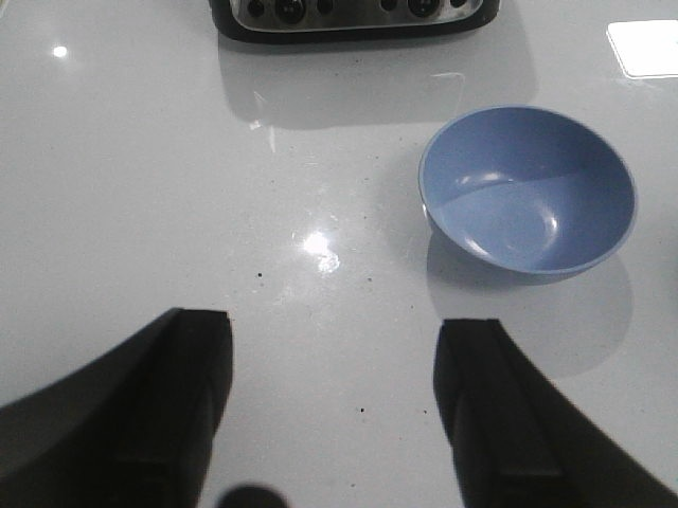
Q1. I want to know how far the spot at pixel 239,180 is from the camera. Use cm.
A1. I'd estimate 41.4 centimetres.

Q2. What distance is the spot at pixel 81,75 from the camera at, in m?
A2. 0.487 metres from the camera.

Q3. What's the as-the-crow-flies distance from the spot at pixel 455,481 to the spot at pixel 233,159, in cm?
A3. Roughly 28.3 centimetres.

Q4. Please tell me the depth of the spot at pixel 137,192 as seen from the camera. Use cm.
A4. Roughly 41.2 centimetres.

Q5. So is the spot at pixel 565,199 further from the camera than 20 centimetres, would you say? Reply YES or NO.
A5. YES

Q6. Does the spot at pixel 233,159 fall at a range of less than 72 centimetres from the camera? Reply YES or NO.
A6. YES

